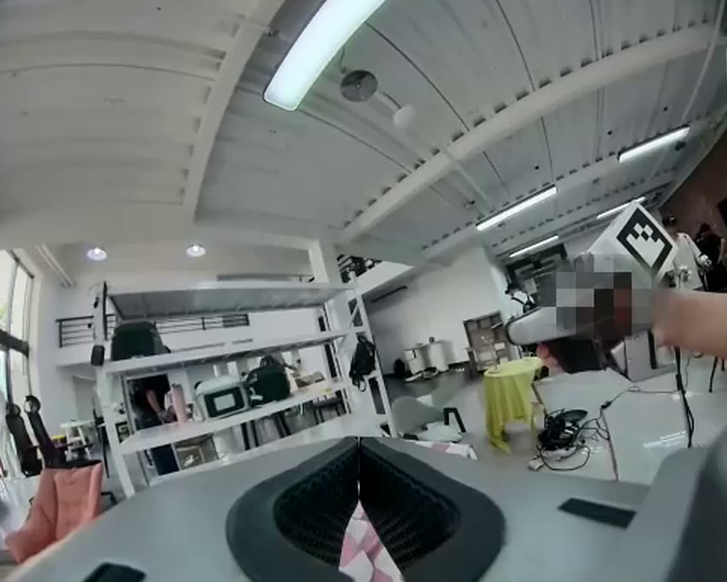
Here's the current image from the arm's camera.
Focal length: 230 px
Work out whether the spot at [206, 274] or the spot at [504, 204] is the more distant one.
The spot at [206, 274]

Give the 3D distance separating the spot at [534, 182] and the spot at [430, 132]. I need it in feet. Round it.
7 ft

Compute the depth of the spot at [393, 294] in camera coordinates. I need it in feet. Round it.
20 ft

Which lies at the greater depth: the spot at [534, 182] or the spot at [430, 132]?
The spot at [534, 182]

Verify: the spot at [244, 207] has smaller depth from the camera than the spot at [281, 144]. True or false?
False

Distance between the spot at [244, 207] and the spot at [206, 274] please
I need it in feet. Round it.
17 ft

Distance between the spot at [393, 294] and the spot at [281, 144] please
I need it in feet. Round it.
16 ft

